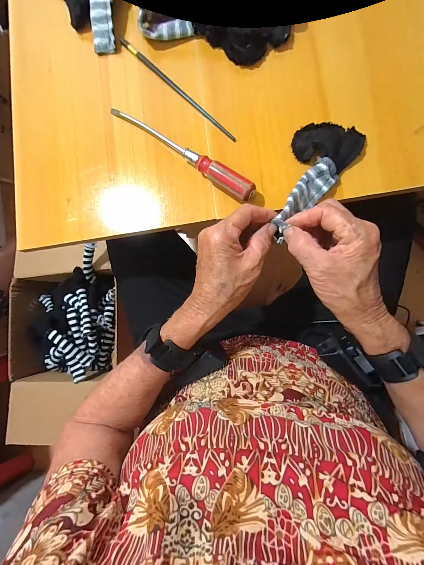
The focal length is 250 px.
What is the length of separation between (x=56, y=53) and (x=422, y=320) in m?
1.05

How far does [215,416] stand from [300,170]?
0.30 metres

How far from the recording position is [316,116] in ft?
1.03

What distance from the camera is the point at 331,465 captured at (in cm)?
19.6

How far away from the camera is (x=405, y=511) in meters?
0.17

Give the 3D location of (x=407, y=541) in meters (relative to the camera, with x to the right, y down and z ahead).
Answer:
(0.127, 0.168, 0.159)

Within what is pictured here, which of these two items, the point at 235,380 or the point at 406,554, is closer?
the point at 406,554

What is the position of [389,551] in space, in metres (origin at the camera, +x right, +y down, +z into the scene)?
(0.114, 0.173, 0.157)

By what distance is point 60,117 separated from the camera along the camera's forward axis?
1.227ft

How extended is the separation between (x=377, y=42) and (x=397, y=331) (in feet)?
1.21

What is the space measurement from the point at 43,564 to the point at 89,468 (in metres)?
0.07

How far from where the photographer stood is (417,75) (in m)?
0.30

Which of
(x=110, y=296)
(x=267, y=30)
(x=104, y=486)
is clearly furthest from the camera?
(x=110, y=296)

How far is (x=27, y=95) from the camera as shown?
381mm

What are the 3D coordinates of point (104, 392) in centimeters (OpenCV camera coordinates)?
(-12.2, 12.5, 27.9)

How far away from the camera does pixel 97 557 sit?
0.16 metres

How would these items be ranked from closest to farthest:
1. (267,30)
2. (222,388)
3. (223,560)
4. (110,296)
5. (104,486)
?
1. (223,560)
2. (104,486)
3. (222,388)
4. (267,30)
5. (110,296)

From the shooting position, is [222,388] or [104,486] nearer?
[104,486]

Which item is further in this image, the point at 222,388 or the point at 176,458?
the point at 222,388

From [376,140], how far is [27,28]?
555 mm

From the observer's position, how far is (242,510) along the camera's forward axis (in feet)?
0.58

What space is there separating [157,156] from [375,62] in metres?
0.30

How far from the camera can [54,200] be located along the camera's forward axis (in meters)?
0.36
